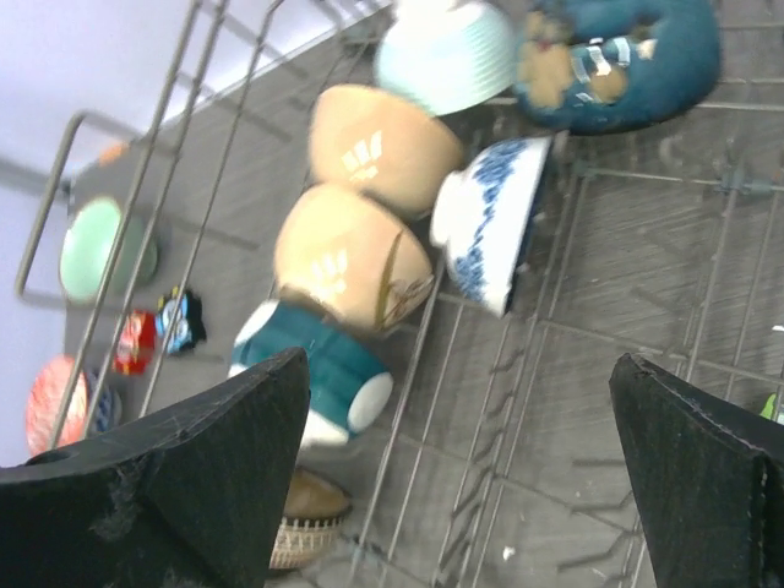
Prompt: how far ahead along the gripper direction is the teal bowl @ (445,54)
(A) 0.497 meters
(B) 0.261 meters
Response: B

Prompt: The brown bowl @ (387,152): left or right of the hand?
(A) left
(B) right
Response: A

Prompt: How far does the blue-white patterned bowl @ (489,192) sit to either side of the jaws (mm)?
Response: Right 14 millimeters.

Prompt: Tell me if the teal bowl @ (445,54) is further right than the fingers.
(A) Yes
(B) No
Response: B

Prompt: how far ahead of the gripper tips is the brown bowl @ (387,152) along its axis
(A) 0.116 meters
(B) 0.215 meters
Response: B

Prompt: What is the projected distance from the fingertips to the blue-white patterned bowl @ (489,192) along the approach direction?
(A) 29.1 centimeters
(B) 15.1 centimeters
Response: B

